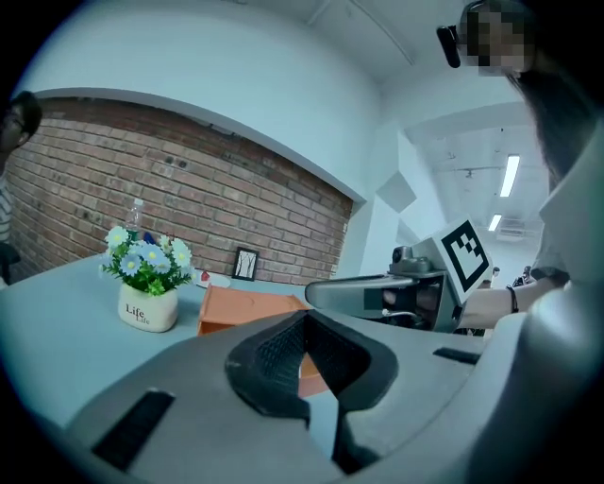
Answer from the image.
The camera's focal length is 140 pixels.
Camera distance of the container at pixel (247,307) in cm? Number only.

28.5

depth of the surface at (336,171) relative to the surface at (244,216), how much more
[cm] Number only.

10.8

How much farther from the camera is the surface at (321,135) than the surface at (261,333) in cm? Number only.

63.3

Estimate how far from the lens the surface at (173,230) is. [cm] Number only.

50.2

At what distance from the camera does the surface at (213,216) appear in cm? Number only.

59.4

depth of the surface at (337,357)
[cm] Number only.

6.9

